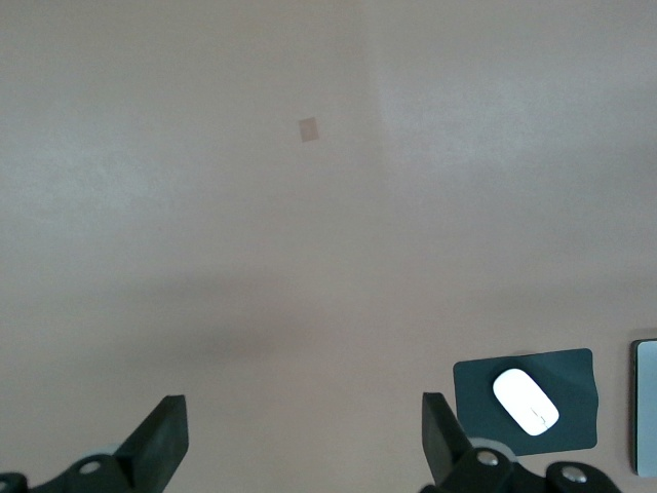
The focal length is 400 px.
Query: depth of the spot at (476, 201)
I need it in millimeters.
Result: approximately 549 millimeters
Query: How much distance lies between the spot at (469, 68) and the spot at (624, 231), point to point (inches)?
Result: approximately 12.4 inches
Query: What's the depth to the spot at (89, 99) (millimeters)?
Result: approximately 536 millimeters
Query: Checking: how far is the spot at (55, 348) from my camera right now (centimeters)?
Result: approximately 58.8 centimeters
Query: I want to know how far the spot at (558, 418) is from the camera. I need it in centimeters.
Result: approximately 58.8 centimeters
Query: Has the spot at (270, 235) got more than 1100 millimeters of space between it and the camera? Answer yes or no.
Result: no
